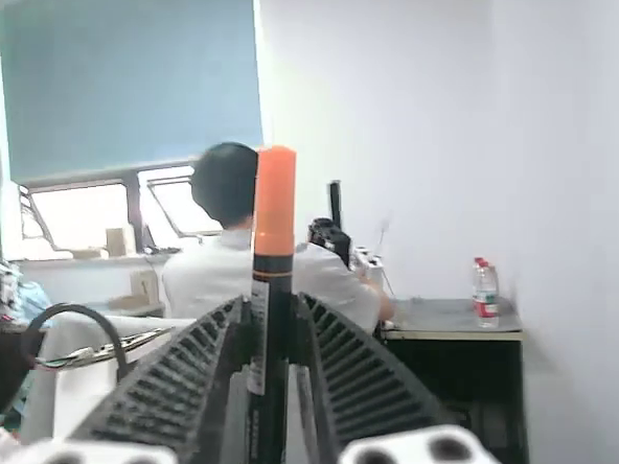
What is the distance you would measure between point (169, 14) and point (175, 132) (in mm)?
526

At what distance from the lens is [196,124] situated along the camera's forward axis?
2.076m

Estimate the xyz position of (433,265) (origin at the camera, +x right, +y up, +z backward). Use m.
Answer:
(0.436, -0.119, -1.677)

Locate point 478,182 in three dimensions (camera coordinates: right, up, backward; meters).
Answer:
(0.574, 0.169, -1.623)

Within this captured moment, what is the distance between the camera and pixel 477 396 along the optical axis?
1.443 metres

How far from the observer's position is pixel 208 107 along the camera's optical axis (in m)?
2.050

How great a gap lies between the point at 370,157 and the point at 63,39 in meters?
1.721

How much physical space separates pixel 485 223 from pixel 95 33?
1983 mm

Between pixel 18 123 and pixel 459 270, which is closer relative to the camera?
pixel 459 270

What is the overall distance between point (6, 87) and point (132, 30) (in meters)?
0.857

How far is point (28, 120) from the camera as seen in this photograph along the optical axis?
2433mm

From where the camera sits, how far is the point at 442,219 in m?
1.662

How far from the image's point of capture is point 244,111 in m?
1.987

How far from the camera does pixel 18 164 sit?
8.102 ft

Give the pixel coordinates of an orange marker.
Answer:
(275,203)

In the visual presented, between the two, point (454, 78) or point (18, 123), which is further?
point (18, 123)

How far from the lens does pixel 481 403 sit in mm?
1441
